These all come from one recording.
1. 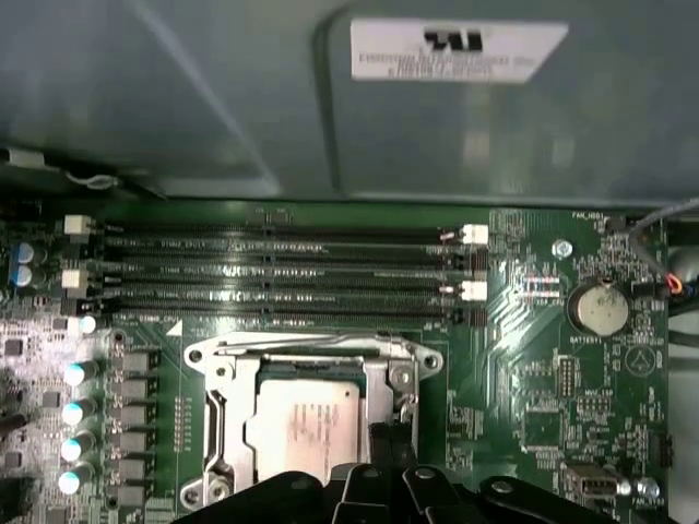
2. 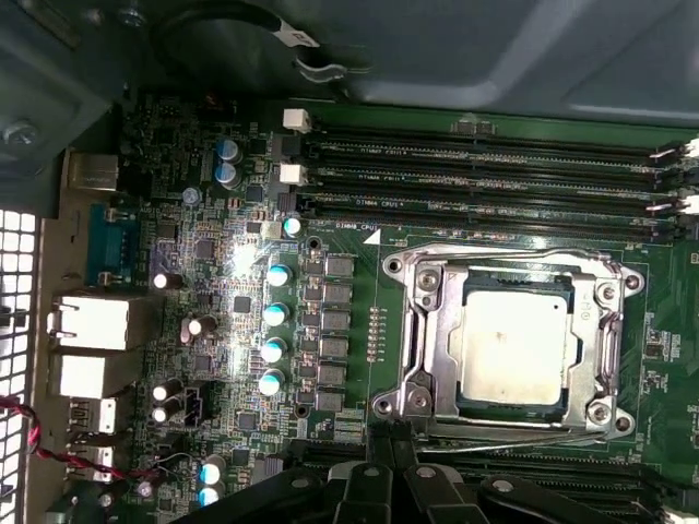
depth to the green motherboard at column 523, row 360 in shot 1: 17.2 cm.
